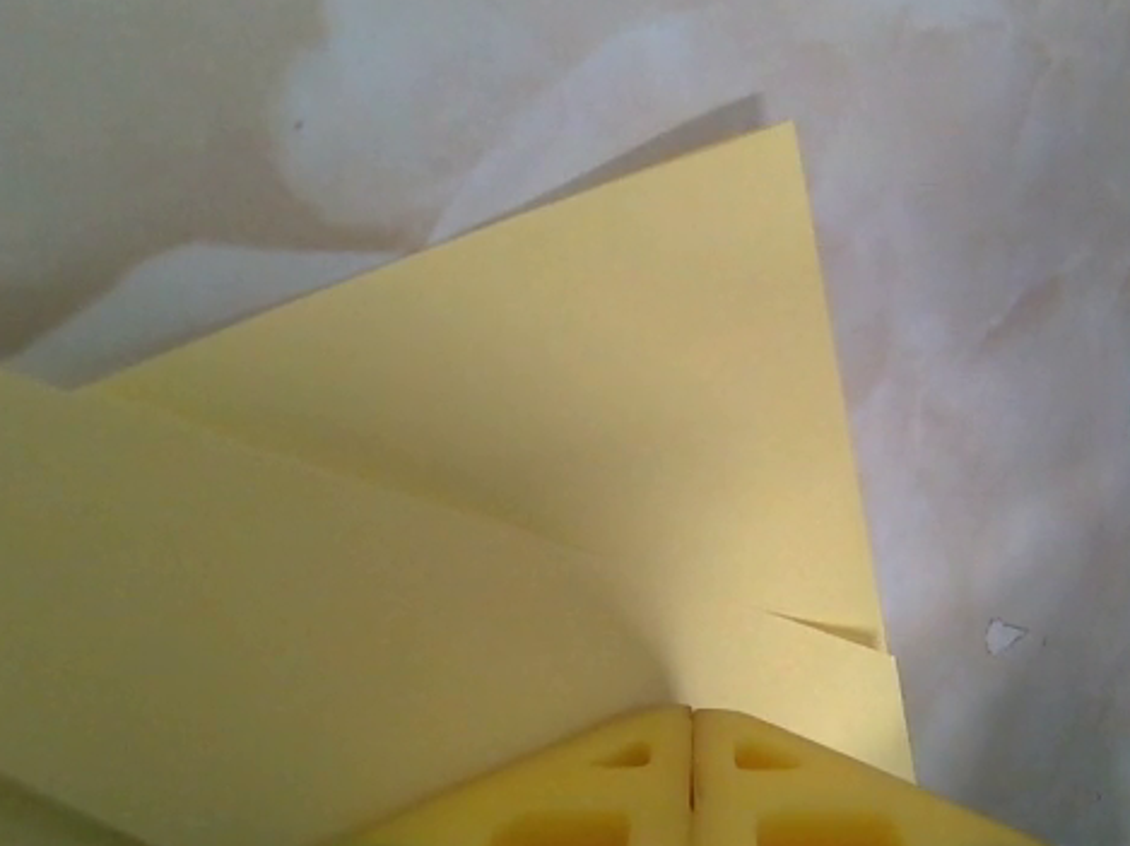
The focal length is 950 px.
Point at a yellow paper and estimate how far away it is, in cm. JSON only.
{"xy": [230, 647], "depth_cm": 6.1}
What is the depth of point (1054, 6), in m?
0.124
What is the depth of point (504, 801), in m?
0.073
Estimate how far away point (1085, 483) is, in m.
0.149
